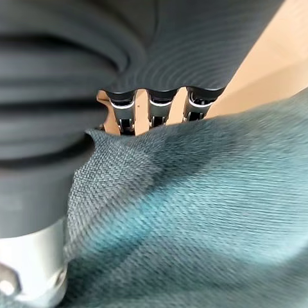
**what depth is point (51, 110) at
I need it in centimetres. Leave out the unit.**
5

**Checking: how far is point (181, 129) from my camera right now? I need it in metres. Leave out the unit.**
0.12

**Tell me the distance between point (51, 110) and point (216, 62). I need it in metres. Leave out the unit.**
0.07

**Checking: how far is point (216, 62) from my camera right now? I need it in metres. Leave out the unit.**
0.08

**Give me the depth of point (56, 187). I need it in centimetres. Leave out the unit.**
6

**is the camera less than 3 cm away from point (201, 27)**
No.

